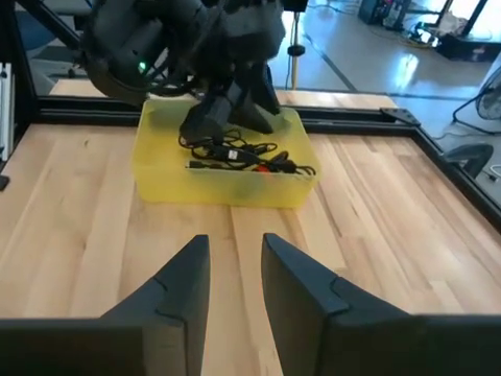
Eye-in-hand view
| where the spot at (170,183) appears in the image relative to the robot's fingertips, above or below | above |
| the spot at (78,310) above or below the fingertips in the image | below |
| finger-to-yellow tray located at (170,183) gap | 341 millimeters |
